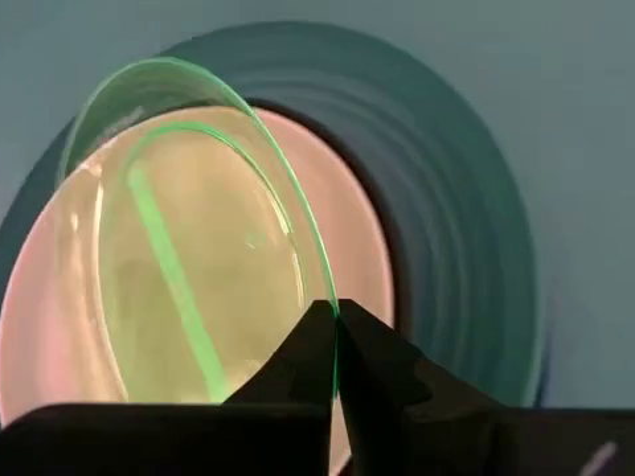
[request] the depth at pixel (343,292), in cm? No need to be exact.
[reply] 15 centimetres.
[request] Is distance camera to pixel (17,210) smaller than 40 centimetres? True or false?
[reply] True.
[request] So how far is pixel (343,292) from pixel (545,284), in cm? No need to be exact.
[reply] 8 centimetres.
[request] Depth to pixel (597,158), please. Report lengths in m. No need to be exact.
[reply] 0.18 metres.
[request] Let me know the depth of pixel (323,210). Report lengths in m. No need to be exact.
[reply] 0.17 metres.
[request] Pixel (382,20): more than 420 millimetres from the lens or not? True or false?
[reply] False.
